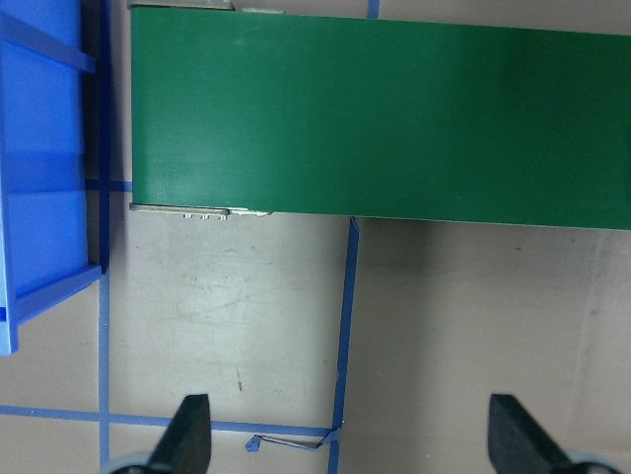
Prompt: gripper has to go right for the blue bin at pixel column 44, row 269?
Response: no

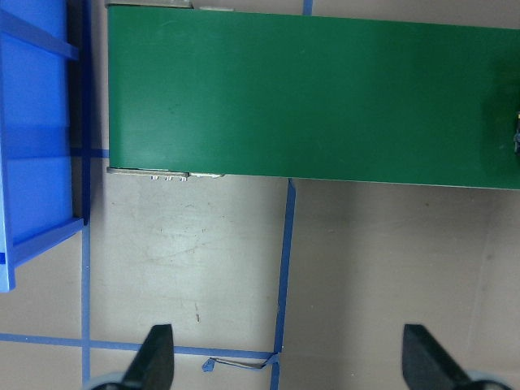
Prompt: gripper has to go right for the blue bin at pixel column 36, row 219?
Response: no

